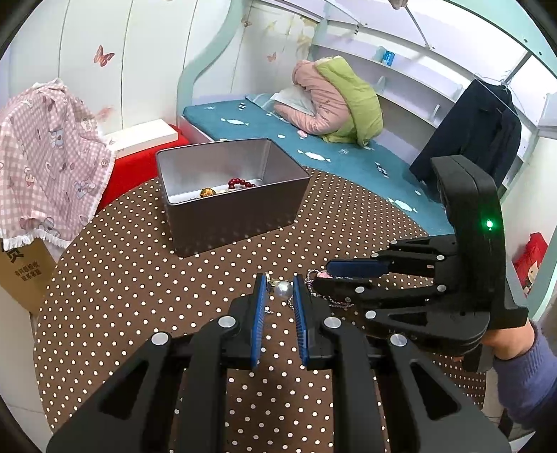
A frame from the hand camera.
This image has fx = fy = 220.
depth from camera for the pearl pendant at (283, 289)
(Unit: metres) The pearl pendant at (283, 289) appears at a camera distance of 0.116 metres.
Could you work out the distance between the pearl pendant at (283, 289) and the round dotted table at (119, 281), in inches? The actual distance between the pearl pendant at (283, 289) and the round dotted table at (119, 281) is close to 6.3 inches.
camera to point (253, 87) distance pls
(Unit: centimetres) The z-distance from the camera to point (253, 87) is 145.6 centimetres.
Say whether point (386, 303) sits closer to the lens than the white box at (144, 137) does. Yep
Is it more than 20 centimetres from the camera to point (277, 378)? Nope
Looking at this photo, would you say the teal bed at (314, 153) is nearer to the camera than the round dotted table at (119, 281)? Nope
